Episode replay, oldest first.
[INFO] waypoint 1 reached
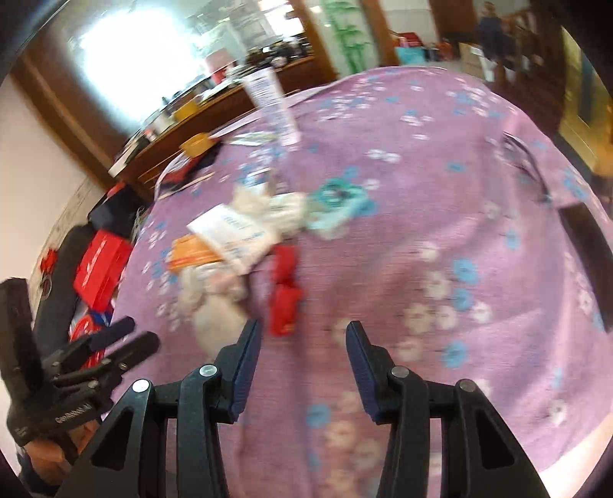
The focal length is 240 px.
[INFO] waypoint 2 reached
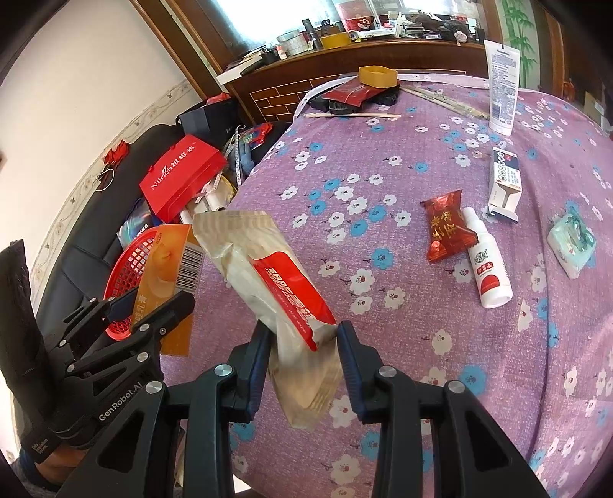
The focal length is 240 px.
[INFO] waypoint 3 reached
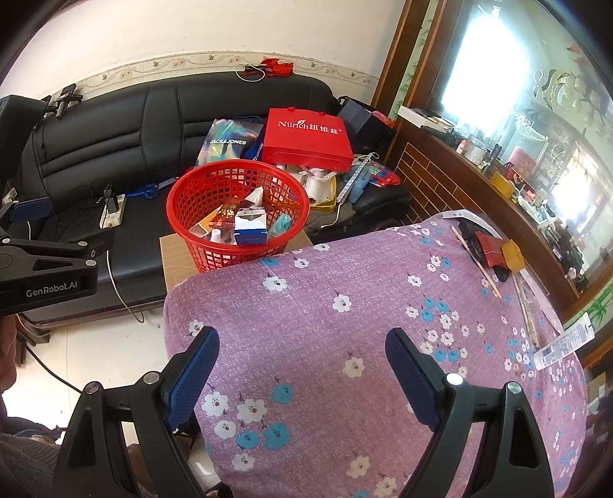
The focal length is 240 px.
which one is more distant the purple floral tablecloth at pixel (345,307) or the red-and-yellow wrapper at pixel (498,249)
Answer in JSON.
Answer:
{"result": "red-and-yellow wrapper"}
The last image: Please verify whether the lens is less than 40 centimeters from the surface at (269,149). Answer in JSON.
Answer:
{"result": false}
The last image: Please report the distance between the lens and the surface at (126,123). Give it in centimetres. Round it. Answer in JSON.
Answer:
{"result_cm": 67}
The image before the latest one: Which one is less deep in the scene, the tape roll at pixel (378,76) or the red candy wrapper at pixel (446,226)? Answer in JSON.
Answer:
{"result": "red candy wrapper"}
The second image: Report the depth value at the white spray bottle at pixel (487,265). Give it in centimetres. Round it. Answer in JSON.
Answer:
{"result_cm": 15}
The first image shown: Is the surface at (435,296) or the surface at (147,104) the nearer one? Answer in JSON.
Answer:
{"result": "surface at (435,296)"}
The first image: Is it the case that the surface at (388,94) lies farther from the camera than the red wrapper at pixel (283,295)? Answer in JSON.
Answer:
{"result": true}
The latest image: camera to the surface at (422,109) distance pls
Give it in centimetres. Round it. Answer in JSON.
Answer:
{"result_cm": 92}
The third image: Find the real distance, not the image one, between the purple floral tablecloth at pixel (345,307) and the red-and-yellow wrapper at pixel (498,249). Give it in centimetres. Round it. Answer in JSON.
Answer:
{"result_cm": 40}
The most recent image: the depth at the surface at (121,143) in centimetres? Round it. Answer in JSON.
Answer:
{"result_cm": 71}
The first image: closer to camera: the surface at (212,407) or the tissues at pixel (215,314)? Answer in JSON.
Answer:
{"result": "surface at (212,407)"}
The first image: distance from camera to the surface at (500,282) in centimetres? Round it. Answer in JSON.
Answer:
{"result_cm": 16}
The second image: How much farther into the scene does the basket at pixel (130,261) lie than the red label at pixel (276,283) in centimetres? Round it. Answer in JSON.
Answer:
{"result_cm": 27}
